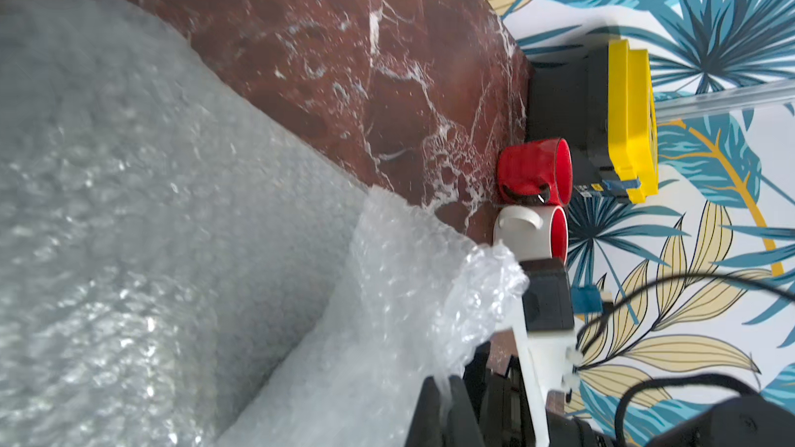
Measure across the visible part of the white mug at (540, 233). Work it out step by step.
Actual size ≈ 10.8 cm
Edge pixels: (494, 233), (567, 233)
Size in pixels = 567 − 494 = 73 px
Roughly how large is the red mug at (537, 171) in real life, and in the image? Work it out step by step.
Actual size ≈ 11.1 cm
Edge pixels: (497, 171), (572, 171)
Size in pixels = 572 − 497 = 75 px
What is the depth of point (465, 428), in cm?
7.2
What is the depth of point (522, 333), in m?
0.170
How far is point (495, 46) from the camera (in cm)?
48.1
